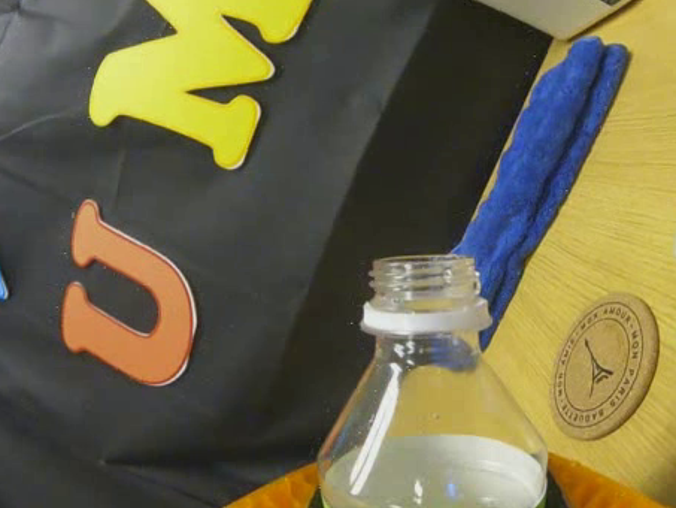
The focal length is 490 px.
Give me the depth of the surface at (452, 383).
10 cm
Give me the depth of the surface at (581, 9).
39 cm
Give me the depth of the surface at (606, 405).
19 cm
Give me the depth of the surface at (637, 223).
24 cm
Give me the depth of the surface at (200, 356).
71 cm
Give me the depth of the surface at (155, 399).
73 cm
